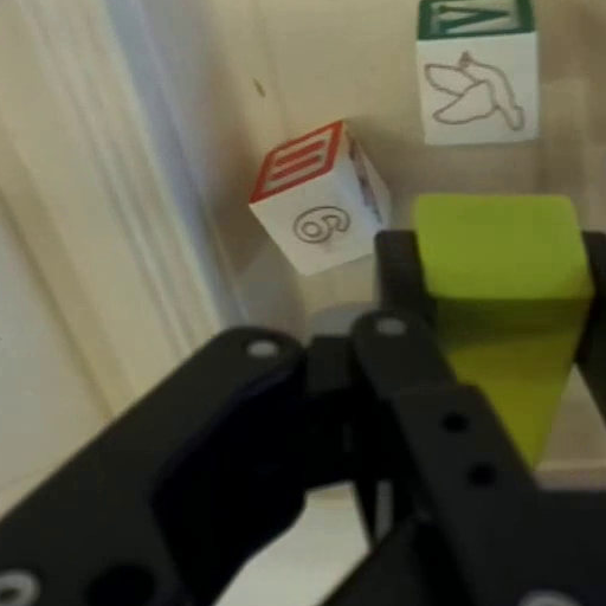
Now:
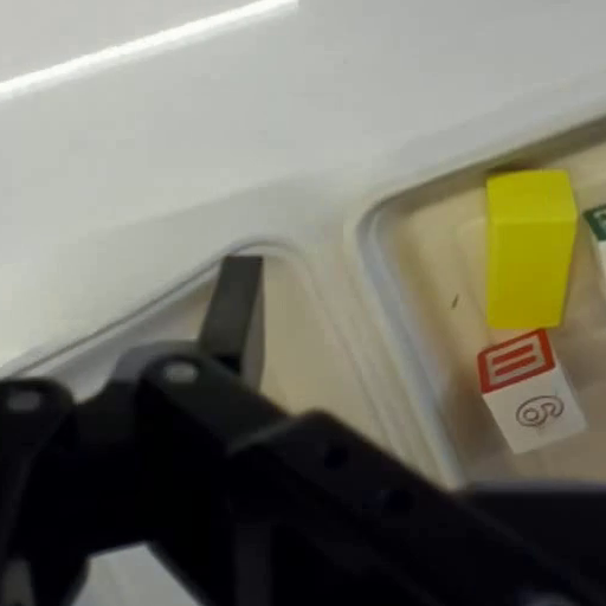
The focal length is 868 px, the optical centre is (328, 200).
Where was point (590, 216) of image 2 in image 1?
[426, 5]
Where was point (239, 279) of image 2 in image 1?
on the gripper
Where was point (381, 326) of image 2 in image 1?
[128, 96]
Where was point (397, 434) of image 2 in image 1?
[143, 235]
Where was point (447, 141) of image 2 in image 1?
out of view
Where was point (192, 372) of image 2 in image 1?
on the gripper
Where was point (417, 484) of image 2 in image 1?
on the gripper
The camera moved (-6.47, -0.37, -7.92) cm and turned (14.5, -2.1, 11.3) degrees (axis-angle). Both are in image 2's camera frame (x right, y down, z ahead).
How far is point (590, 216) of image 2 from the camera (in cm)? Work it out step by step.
Match in image 1: (426, 5)
Lens distortion: small
Corrected for the turn = (426, 5) rotated by (-14.5, 2.1, -11.3) degrees = (437, 208)
Parallax in x = 437 - 590 = -153 px
Pixels from centre = 437 - 328 = 109 px
Depth = (focal length × move right - pixels from centre × move ahead) / parallax = (868 × (-6.47) - 109 × (-7.92)) / (-153) = (-5615.96 - (-863.28)) / (-153) = -4752.68 / (-153) = 31.1 cm
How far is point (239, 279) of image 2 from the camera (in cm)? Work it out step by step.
Match in image 1: it moves with the camera, so can't triangulate
Estimated depth ≈ 14.4 cm
